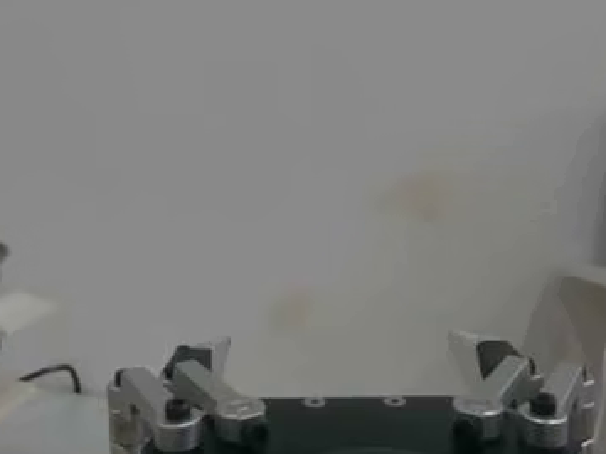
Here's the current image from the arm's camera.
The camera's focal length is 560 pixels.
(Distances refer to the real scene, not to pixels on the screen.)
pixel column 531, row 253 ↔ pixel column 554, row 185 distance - 10 cm.
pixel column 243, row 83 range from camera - 74 cm.
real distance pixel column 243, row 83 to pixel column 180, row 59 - 9 cm.
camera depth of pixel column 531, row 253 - 76 cm.
